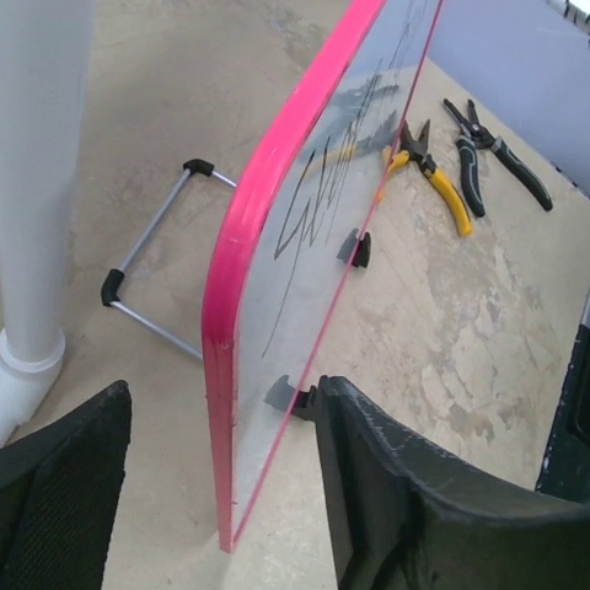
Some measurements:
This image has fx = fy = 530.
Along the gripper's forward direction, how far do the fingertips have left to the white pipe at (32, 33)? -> 4.3 cm.
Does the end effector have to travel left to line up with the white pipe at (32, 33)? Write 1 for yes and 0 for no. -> 1
